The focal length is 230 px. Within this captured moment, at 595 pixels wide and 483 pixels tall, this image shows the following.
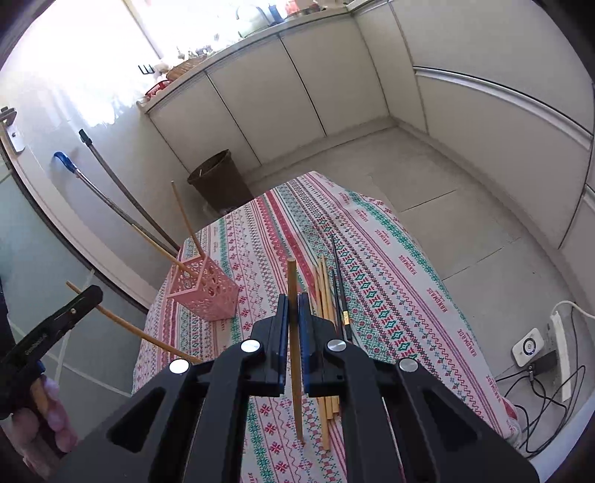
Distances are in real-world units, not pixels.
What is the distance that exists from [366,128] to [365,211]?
991 millimetres

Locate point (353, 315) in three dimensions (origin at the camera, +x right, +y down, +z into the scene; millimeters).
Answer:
(81, 94, 292)

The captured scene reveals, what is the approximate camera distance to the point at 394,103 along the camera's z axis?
94.1cm

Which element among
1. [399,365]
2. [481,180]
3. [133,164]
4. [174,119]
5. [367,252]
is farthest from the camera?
[174,119]

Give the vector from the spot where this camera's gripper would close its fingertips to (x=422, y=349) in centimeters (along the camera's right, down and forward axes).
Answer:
(15.0, 8.5, 8.9)

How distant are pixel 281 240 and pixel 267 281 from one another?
89 mm

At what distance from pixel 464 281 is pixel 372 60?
1127 mm

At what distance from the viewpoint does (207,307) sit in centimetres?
35.0

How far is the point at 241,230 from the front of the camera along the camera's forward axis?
1.765 ft

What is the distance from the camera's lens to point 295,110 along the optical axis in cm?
104.6

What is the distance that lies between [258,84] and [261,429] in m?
1.263

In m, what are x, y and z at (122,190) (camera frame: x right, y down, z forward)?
(-0.586, -0.190, 0.605)

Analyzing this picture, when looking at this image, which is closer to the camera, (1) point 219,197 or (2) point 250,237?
(2) point 250,237

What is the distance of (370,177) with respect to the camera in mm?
919

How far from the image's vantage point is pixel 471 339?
19.4 centimetres

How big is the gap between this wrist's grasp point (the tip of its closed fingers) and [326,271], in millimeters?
235

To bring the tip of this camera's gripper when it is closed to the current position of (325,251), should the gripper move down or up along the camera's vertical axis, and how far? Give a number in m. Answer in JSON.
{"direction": "up", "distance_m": 0.027}

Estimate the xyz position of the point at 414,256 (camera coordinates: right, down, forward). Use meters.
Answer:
(0.180, 0.016, 0.307)

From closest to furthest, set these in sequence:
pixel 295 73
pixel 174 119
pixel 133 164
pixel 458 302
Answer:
pixel 458 302
pixel 133 164
pixel 295 73
pixel 174 119

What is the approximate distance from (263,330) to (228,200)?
1.059 meters

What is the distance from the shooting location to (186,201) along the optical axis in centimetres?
111.2

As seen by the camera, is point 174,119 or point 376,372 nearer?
point 376,372

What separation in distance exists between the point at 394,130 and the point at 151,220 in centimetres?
130.5

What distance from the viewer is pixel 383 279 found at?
1.005 feet

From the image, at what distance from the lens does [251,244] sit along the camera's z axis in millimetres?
479

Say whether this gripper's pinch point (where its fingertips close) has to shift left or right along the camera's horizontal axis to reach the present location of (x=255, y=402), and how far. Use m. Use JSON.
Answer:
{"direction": "left", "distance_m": 0.054}
